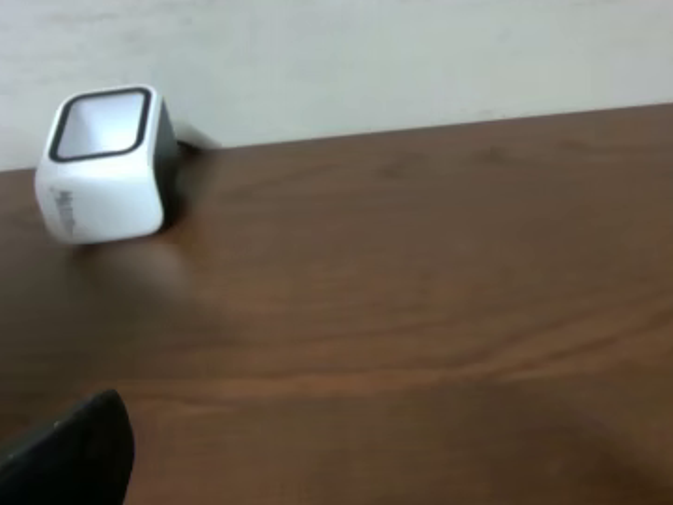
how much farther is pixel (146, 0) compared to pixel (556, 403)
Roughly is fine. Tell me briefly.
The additional distance from the camera to pixel (146, 0), beyond pixel (556, 403), is 25 cm.

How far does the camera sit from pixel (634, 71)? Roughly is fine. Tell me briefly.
The depth of pixel (634, 71) is 55 cm.

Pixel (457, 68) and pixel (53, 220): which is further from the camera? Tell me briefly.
Ranking pixel (457, 68) and pixel (53, 220) by depth, the farther comes out as pixel (457, 68).

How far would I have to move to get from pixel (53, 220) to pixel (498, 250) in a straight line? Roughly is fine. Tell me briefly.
Pixel (498, 250) lies at a distance from pixel (53, 220) of about 33 cm.

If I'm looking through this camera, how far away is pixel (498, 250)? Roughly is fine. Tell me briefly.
Pixel (498, 250) sits 41 cm from the camera.

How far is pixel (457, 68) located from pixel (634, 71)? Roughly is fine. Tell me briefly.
Measured point to point, pixel (457, 68) and pixel (634, 71) are 18 cm apart.

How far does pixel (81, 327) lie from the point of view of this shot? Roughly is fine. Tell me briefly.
From where the picture was taken, pixel (81, 327) is about 42 cm away.

